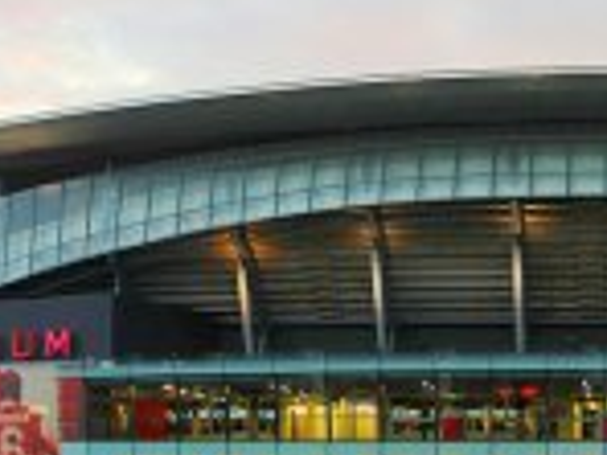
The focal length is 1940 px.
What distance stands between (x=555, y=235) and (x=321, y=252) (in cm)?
803

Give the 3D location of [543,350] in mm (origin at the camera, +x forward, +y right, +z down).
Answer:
(65542, 8090, 4167)

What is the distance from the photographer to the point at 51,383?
2458 inches

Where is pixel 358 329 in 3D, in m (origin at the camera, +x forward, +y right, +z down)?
(68.11, 1.94, 3.57)

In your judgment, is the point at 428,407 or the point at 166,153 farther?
the point at 166,153

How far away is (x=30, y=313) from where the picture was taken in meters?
62.7

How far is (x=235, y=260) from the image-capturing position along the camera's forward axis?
6691 centimetres

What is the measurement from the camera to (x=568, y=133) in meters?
62.3

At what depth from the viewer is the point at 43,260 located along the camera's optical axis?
230 ft

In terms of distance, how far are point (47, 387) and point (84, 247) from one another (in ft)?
24.1

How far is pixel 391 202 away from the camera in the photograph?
62064 millimetres

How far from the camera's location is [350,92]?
201ft

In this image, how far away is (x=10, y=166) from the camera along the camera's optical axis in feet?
238

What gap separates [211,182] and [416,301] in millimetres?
7933

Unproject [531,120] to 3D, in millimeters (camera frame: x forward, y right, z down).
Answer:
(63173, 7382, -3504)

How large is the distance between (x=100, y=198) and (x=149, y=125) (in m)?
4.38

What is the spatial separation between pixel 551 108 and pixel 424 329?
10118mm

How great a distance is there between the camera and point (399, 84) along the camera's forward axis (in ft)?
198

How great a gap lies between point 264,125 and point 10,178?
43.2 feet
